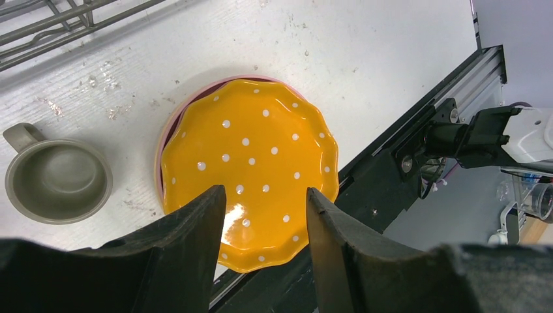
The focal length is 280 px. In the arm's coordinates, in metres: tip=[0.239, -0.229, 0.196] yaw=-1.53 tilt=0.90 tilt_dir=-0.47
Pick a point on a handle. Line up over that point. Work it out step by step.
Handle: pixel (21, 135)
Spot straight below the gripper: (193, 159)
Error right in the picture: about -0.125 m
Error up in the picture: about 0.026 m
Picture right, in the arm's axes = (cos(yaw), sin(yaw)) = (cos(-1.53), sin(-1.53)) = (0.041, -0.999)
Picture up, in the arm's axes = (-sin(yaw), cos(yaw)) = (0.999, 0.041)
Move = error right * picture right + error up * picture up = -0.125 * (0.041, -0.999) + 0.026 * (0.999, 0.041) = (0.021, 0.126) m
Target = tip + move = (0.239, -0.229) + (0.021, 0.126) = (0.260, -0.103) m
Length of the move = sqrt(0.021^2 + 0.126^2) = 0.128 m
Lined up before moving (within 0.02 m)? 0.128 >= 0.02, so no
